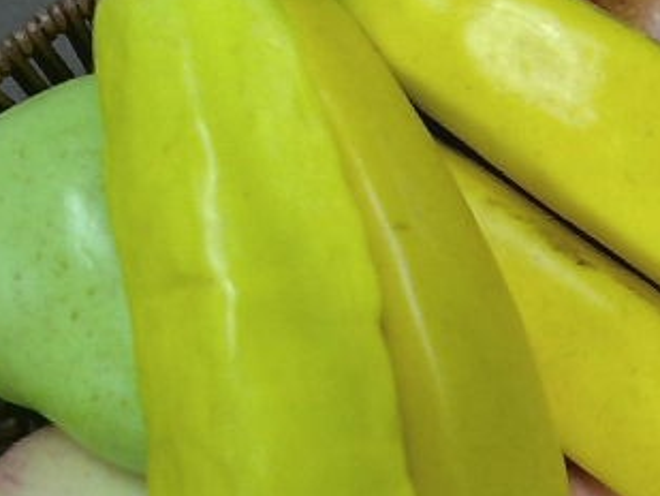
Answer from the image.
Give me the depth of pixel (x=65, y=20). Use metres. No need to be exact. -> 0.21 metres.
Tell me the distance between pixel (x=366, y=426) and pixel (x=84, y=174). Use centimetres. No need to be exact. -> My estimate is 7 centimetres.
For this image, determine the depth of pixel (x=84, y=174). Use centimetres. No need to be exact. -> The depth is 18 centimetres.
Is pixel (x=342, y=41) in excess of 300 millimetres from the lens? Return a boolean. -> false
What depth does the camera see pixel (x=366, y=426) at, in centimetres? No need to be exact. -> Around 15 centimetres.
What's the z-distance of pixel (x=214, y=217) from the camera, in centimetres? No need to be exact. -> 15 centimetres or so.
